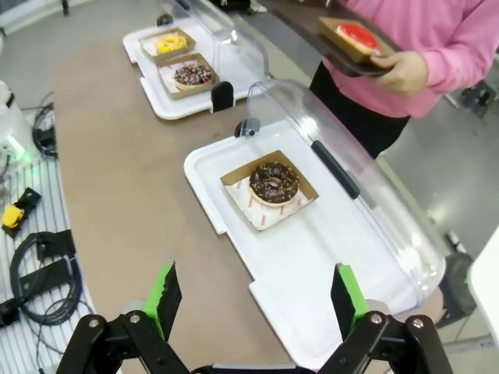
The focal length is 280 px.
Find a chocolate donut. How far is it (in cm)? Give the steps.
Location: (273, 181)
Endpoints: (251, 174), (296, 194)
Size in pixels = √((296 - 251)² + (194 - 174)²) = 49 px
Real size ≈ 9.2 cm
Depth = focal length · real size / size in pixels = 280 · 9.2 / 49 = 52.6 cm
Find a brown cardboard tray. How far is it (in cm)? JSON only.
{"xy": [158, 58], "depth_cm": 70.6}
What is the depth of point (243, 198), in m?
0.525
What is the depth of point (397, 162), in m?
1.907
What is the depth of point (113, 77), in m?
0.683
